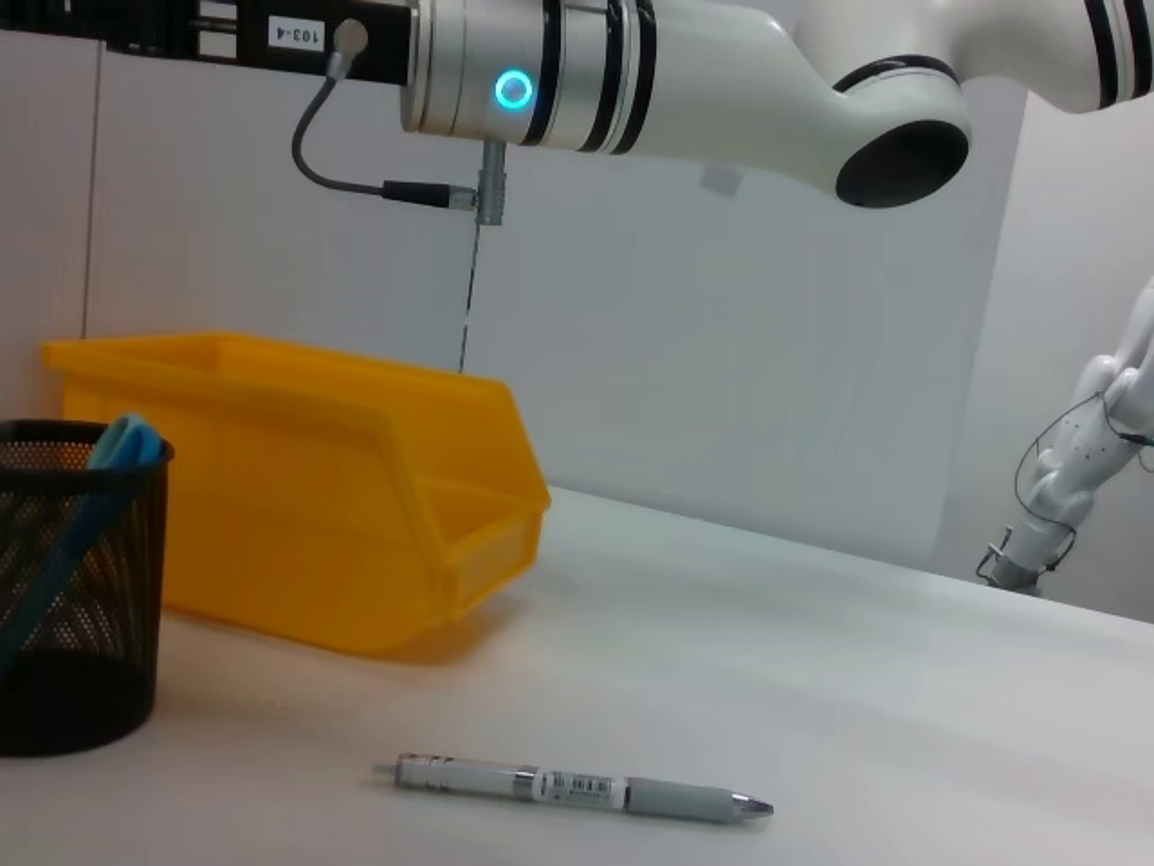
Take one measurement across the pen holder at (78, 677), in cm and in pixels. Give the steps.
Real size ≈ 12.7 cm
Opposite edges: (86, 424), (86, 747)
Size in pixels = 747 - 424 = 323 px
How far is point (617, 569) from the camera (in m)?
0.711
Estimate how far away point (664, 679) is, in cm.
53.8
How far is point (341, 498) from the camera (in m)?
0.491
